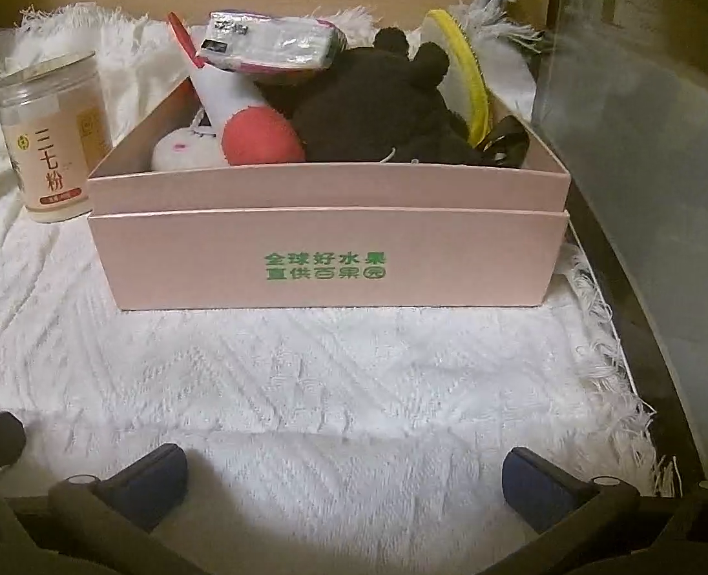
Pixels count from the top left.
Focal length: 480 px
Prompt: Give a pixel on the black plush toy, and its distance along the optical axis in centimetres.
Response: (376, 108), 21 cm

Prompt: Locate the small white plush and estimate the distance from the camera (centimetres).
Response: (183, 150), 22 cm

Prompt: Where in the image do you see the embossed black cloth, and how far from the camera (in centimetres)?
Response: I can't find the embossed black cloth in this picture.

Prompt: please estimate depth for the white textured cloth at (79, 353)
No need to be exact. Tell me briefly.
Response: Somewhere near 18 cm.

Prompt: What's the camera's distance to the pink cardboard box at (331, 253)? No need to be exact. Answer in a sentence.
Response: It's 19 cm away.

